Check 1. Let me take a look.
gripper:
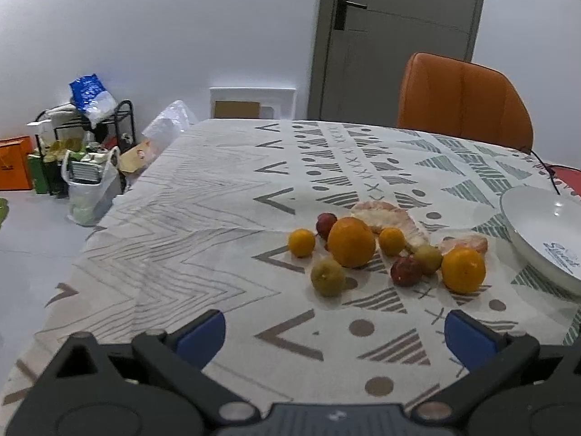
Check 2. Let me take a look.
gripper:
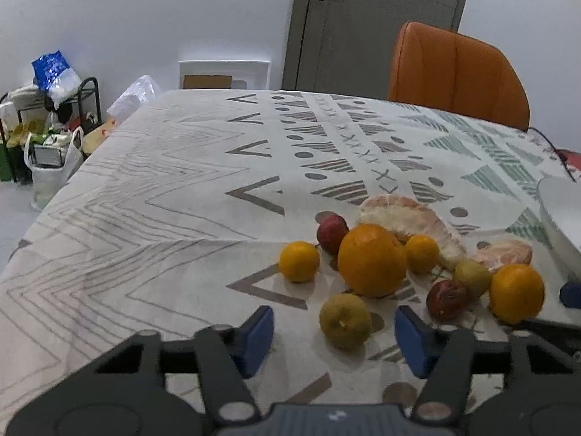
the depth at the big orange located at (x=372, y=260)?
18.0 cm.
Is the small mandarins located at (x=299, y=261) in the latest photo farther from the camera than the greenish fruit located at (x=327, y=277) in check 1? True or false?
False.
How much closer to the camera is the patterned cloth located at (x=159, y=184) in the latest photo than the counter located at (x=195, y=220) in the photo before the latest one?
6.3 cm.
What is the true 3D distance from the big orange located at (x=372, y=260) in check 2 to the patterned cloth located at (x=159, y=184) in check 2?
18.1 cm.
